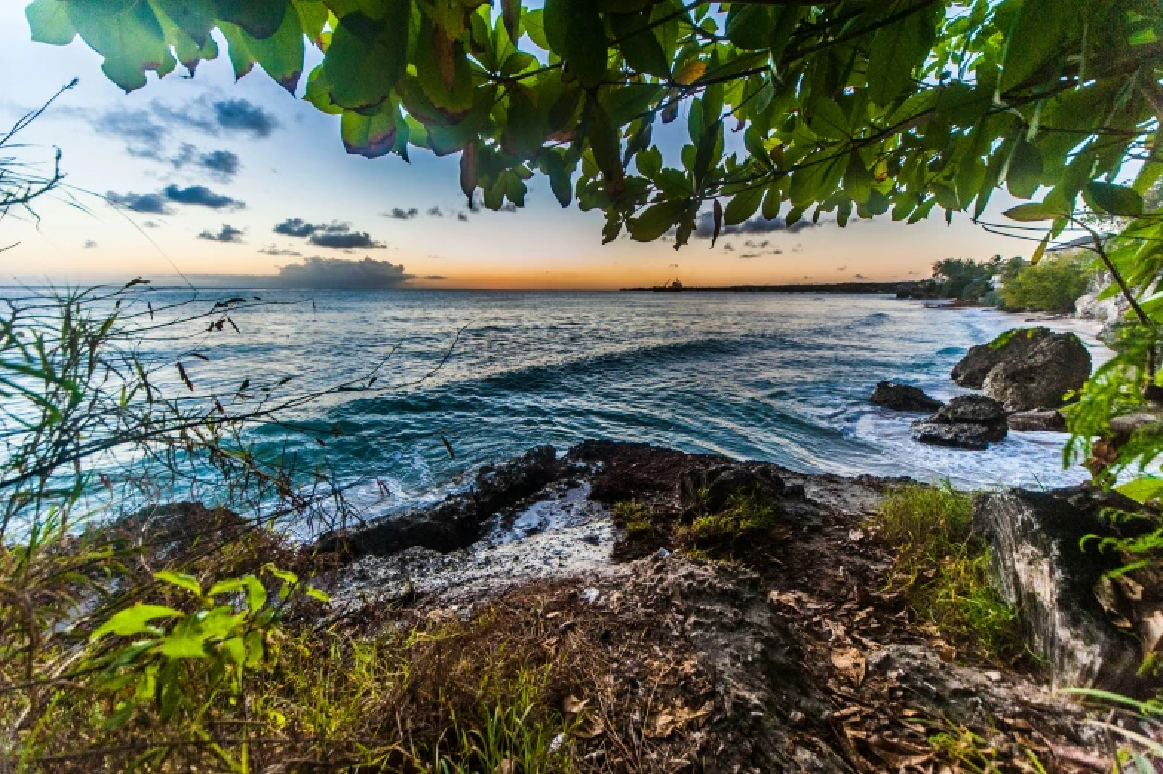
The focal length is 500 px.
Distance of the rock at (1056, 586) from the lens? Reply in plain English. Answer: Maybe 1.84m.
